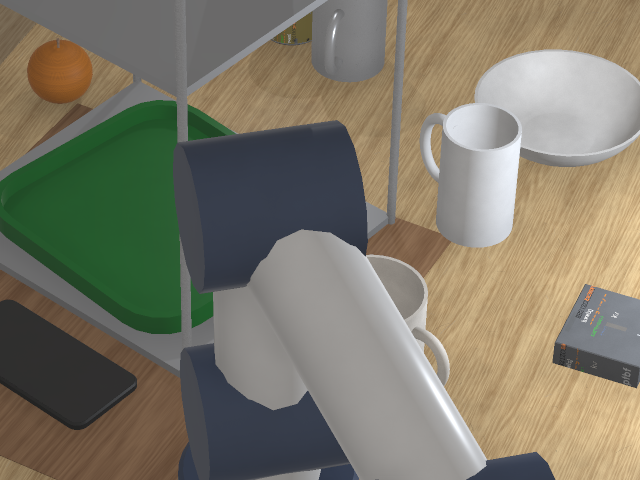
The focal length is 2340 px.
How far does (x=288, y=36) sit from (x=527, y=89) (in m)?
0.25

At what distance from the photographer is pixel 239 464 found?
5.764 ft

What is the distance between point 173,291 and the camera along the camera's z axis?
2038mm

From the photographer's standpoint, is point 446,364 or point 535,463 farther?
point 446,364

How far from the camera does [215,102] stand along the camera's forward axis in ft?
7.43

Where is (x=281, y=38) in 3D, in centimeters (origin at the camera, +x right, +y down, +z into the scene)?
(-3.8, -20.0, 233.1)

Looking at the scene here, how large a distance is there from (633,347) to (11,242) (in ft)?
1.83

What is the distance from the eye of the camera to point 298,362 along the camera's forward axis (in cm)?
164.5

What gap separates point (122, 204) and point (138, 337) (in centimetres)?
17.5

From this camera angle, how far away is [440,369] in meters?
1.91

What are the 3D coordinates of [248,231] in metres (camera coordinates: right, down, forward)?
(-0.050, -0.006, 1.628)

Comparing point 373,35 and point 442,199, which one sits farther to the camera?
point 373,35

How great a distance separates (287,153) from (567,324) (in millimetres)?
442

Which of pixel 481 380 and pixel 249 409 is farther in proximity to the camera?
pixel 481 380

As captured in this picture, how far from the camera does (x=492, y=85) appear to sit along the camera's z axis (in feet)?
7.36

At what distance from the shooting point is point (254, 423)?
5.731ft

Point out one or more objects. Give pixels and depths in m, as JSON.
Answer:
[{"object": "phone", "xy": [57, 369], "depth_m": 1.965}]

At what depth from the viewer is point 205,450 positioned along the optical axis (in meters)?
1.76
